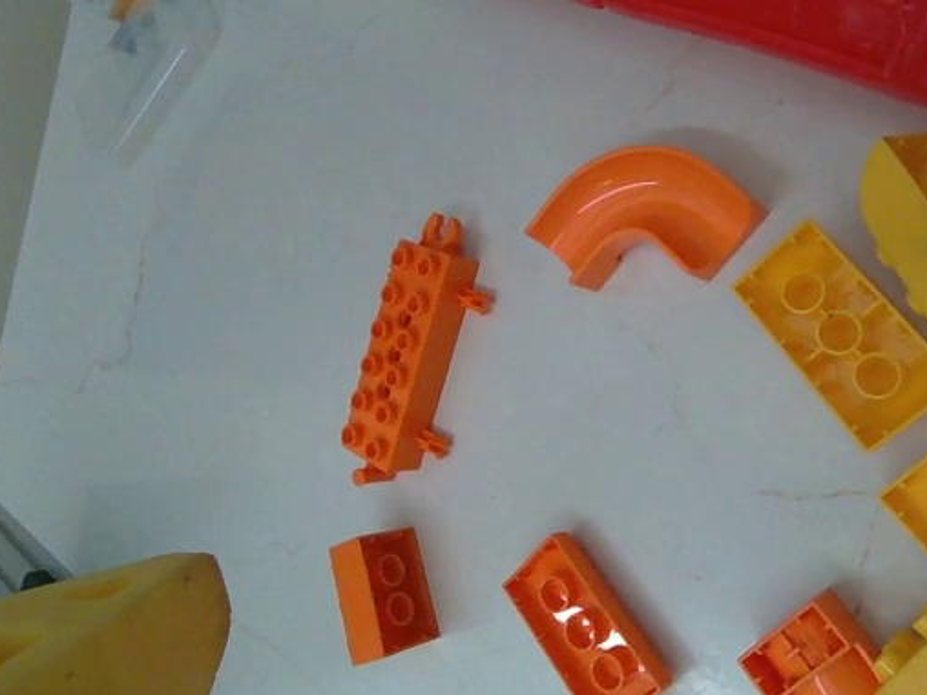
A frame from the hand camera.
Q1. If the robot must leave behind whichever item appears nearer the top of the photo, which of the long studded bar or the smooth quarter arch does it take?
A1. The long studded bar

Q2. If the gripper always grabs whichever remaining object is closest to the camera, would it grab the yellow bricks earlier than the long studded bar?
A2. Yes

Q3. Would the test x < width / 2 evaluate to true for the smooth quarter arch?
A3. No

Q4. Which direction, right or left, should a viewer glance to move from the long studded bar over to the smooth quarter arch in this picture?
A4. Right

Q5. Starting at the camera, which would the arm touch after the longer straight move, the yellow bricks or the long studded bar?
A5. The long studded bar

Q6. Would a block dropped immediately to the image-right of the long studded bar crowd the space between the long studded bar and the yellow bricks?
A6. Yes

